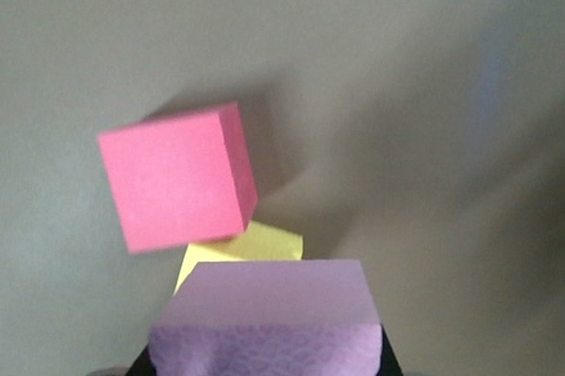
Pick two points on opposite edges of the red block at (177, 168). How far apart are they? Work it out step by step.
Real size ≈ 6.1 cm
Opposite edges: (166, 117), (194, 241)
Size in the image = √((194 − 166)² + (241 − 117)²) = 127 px
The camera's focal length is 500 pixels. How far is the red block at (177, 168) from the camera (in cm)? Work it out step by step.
Distance = focal length × real size ÷ size in the image = 500 × 6.1 ÷ 127 = 24.0 cm
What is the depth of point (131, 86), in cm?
28.6
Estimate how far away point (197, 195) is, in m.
0.24
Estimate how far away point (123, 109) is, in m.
0.29
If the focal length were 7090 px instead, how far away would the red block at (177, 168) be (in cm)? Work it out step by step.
Distance = focal length × real size ÷ size in the image = 7090 × 6.1 ÷ 127 = 340.5 cm
